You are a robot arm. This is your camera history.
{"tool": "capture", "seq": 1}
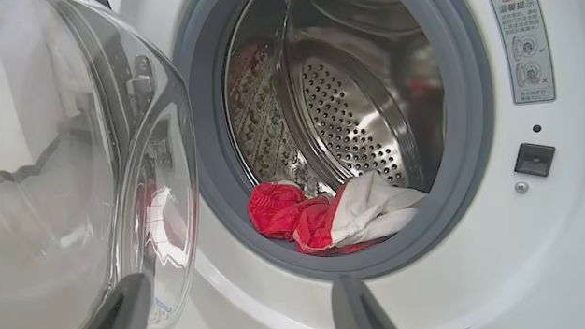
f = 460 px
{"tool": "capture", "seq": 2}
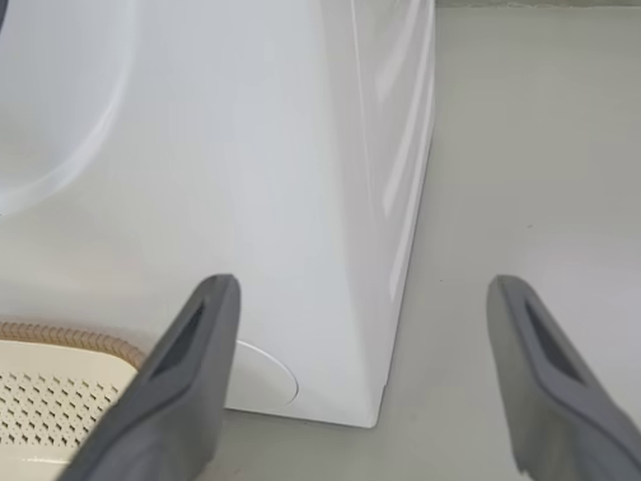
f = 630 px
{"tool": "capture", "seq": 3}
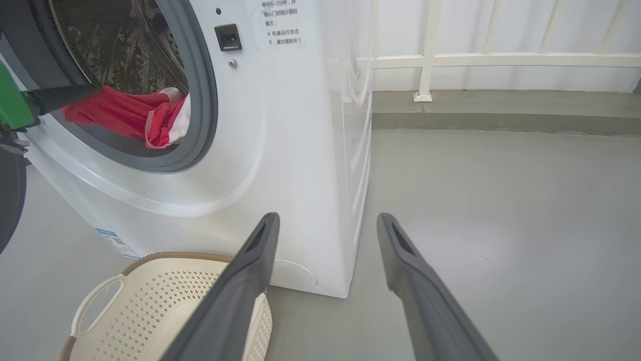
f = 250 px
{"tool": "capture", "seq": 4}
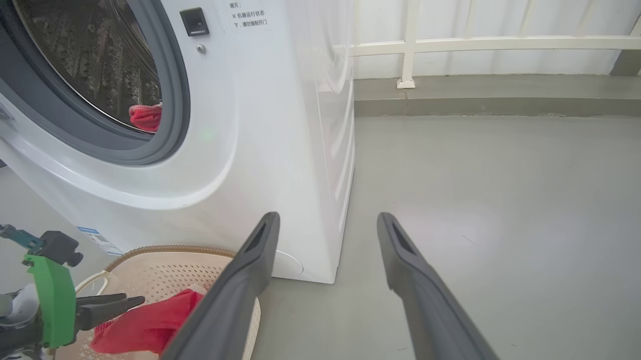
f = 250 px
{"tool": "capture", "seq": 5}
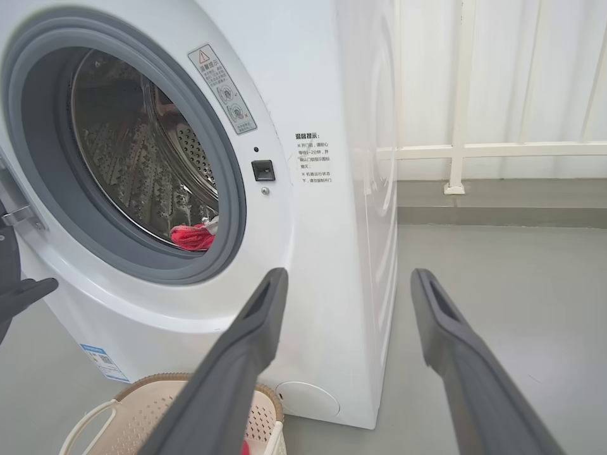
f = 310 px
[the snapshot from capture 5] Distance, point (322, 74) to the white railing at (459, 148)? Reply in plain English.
Measured in 3D, the distance from point (322, 74) to the white railing at (459, 148) is 34.8 in.

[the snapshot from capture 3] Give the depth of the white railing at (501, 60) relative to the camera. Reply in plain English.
Measured from the camera, the white railing at (501, 60) is 32.6 in away.

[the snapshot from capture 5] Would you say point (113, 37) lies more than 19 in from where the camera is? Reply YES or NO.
NO

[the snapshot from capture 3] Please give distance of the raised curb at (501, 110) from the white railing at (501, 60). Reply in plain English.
The estimated distance from the white railing at (501, 60) to the raised curb at (501, 110) is 6.7 in.

